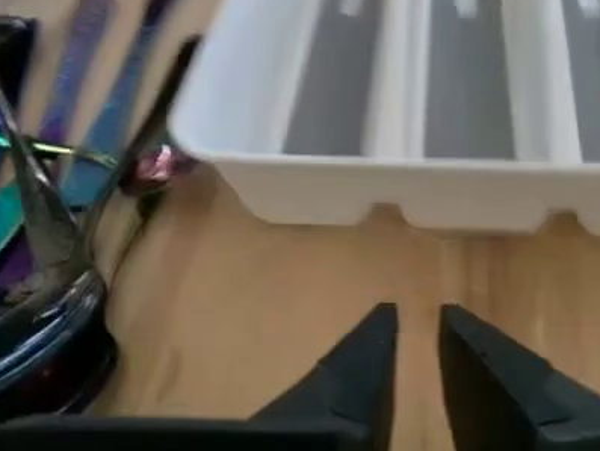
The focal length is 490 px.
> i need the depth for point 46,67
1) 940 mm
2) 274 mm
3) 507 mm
2)
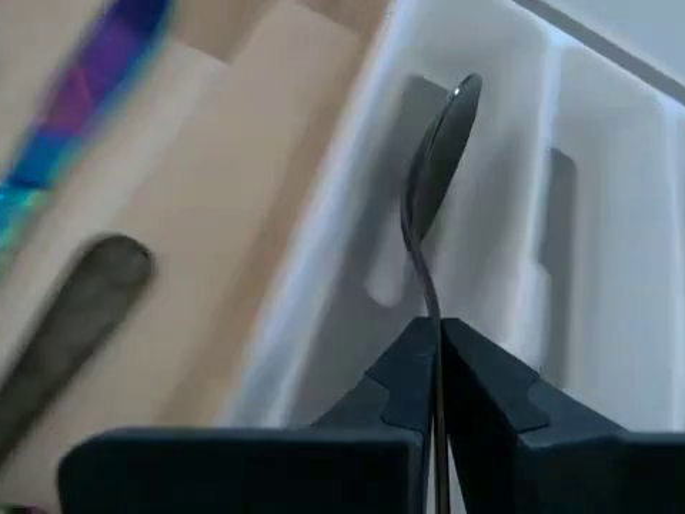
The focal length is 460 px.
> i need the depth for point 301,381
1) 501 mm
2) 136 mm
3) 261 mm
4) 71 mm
2)
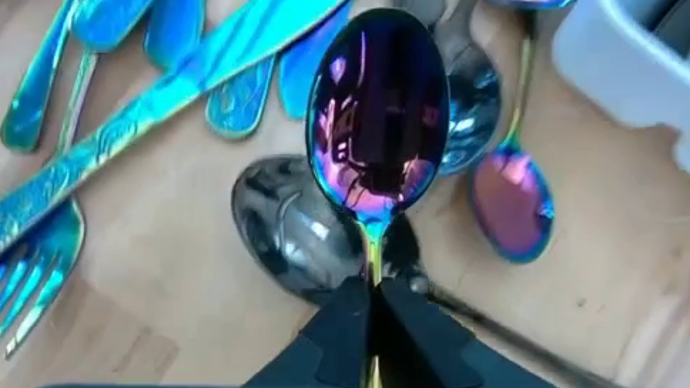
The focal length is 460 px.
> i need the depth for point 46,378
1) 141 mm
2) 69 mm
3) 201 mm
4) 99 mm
1)
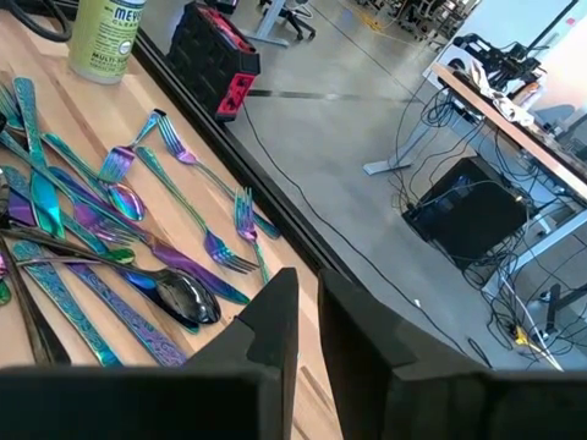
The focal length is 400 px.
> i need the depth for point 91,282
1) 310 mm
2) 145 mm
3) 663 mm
1)
